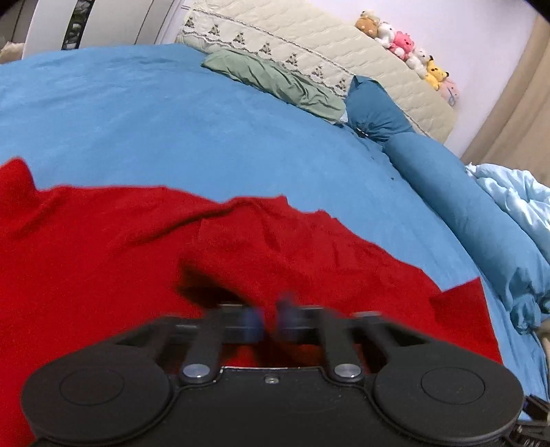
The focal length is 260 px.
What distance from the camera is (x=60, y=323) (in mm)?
91

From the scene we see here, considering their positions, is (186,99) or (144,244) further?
(186,99)

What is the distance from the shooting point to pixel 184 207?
0.178 metres

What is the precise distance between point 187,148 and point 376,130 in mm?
1227

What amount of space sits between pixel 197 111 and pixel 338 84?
1.171 metres

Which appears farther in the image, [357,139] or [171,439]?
[357,139]

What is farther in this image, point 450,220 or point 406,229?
point 450,220

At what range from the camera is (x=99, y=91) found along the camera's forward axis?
0.292 meters

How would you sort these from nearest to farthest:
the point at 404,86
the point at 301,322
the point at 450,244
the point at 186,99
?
the point at 301,322
the point at 186,99
the point at 450,244
the point at 404,86

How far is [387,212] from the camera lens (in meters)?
0.491

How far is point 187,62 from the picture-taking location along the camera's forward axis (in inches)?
28.99

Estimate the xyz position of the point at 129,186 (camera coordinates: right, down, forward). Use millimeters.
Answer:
(-113, -41, 179)

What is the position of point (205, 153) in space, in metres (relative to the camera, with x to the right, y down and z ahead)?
(-0.081, -0.103, 0.297)

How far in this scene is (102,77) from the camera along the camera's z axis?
1.097 feet

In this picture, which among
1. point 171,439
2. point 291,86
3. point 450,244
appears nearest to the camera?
point 171,439

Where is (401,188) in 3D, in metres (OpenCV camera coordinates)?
(0.410, -0.156, 0.736)

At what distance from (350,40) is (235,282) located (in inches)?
61.99

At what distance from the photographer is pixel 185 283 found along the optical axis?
0.440 feet

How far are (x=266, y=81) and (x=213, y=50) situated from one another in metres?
0.508

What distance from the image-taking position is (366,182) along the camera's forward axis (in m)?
0.572

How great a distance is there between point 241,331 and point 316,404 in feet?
0.176

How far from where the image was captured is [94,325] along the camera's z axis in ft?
0.329

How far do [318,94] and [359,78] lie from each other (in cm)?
45.1
